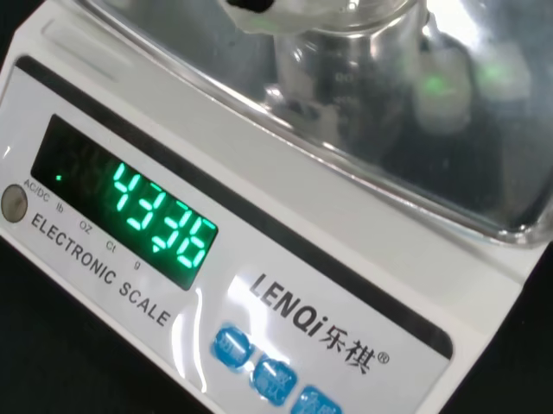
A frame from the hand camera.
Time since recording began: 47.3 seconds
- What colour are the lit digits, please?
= The lit digits are green.
- Please compute the straight-line distance between the spot at (213, 153) and the display @ (125, 216). (Unit: centimeters) Just the number.
= 4.0
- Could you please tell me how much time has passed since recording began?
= 47.3 seconds have passed since recording began.
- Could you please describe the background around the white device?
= The background around it is dark, almost black.
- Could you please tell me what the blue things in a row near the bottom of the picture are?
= Buttons on the scale
